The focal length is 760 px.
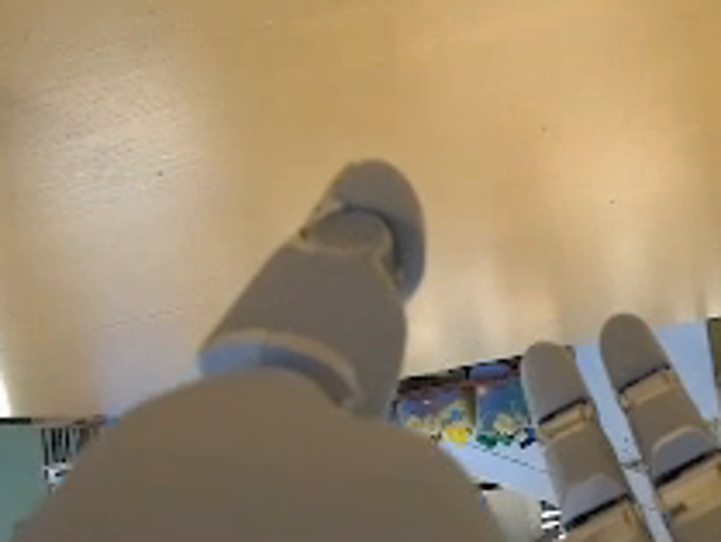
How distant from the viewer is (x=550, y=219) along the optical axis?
2.383ft

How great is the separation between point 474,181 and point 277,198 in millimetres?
146

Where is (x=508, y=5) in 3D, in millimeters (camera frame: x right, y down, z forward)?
(73, -114, 378)

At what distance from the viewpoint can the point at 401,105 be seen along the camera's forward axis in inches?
18.71

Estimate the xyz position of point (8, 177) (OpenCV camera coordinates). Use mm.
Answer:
(-202, -46, 555)

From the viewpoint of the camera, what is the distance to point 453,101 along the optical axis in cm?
47.4

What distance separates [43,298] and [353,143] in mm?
459

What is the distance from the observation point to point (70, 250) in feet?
2.357

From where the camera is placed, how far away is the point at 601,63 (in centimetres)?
43.3

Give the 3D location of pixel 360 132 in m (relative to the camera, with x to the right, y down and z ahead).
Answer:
(0.006, -0.076, 0.510)

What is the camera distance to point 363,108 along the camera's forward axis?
477 mm

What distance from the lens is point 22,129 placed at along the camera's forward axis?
0.490m

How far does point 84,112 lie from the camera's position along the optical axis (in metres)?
0.470

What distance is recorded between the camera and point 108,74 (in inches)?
16.90
